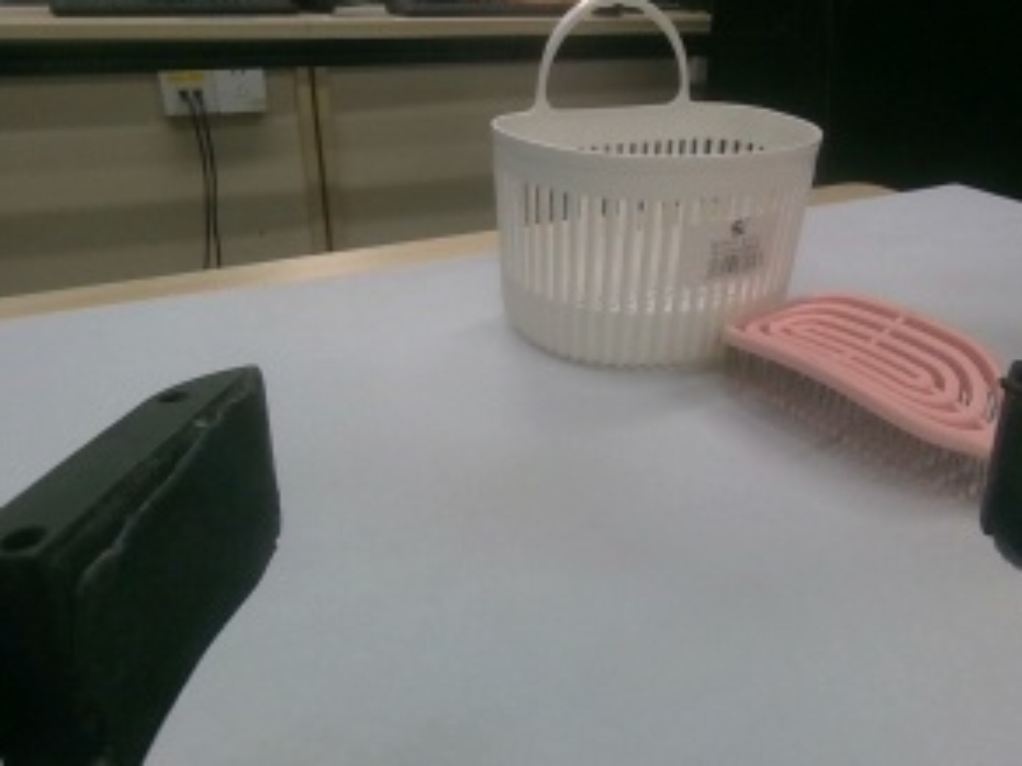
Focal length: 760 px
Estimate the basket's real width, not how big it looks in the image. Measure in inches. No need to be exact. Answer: 6 inches
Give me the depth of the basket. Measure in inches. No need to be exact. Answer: 12 inches
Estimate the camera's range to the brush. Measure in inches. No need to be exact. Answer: 12 inches
